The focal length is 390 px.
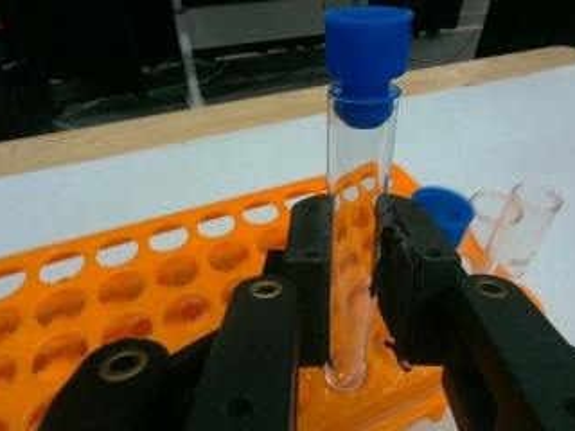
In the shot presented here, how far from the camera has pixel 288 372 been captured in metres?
0.05

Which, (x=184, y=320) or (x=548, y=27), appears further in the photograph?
(x=548, y=27)

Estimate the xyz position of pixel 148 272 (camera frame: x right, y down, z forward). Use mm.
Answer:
(-59, 24, 171)

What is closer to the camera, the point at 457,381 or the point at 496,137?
the point at 457,381

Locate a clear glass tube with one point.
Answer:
(356, 225)

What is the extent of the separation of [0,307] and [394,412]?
0.514ft

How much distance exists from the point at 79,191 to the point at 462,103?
14.01 inches

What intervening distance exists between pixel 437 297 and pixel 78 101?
2.04 metres

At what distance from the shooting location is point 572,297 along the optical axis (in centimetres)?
20.8

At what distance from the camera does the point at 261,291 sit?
72 millimetres

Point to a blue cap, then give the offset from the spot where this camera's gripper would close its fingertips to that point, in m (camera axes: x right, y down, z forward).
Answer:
(369, 54), offset (-0.007, -0.031, -0.054)

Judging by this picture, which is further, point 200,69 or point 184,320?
point 200,69

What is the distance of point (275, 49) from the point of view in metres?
2.11

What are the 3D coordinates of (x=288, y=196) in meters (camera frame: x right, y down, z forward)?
(0.001, -0.010, 0.207)

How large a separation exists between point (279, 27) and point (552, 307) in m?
1.65

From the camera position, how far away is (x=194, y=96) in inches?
64.12

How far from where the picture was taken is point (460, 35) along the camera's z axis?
2.40m

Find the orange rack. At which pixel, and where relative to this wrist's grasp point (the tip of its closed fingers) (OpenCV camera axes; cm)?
(117,288), offset (-9.0, 2.4, 5.7)

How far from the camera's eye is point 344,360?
0.10 m

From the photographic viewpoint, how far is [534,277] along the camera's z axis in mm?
221
